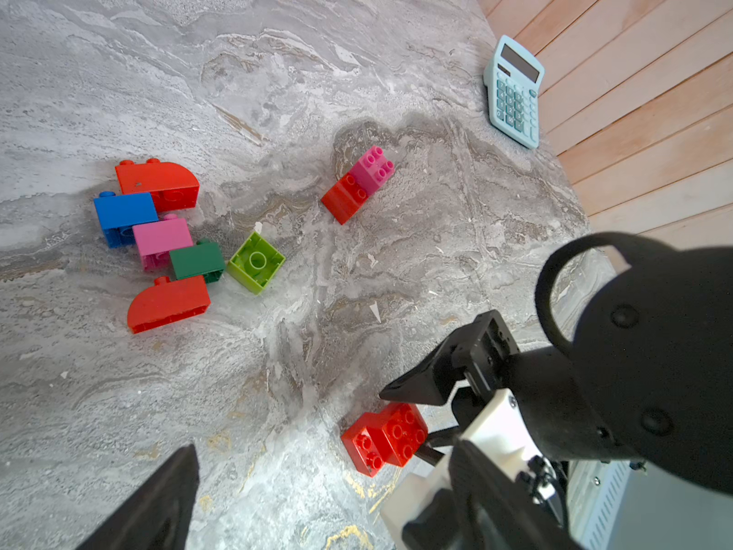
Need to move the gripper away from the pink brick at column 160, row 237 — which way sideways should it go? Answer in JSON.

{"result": "right"}

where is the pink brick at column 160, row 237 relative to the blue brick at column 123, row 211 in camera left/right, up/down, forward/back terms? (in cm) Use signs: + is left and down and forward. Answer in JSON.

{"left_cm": -2.0, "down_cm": 1.5, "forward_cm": 0.6}

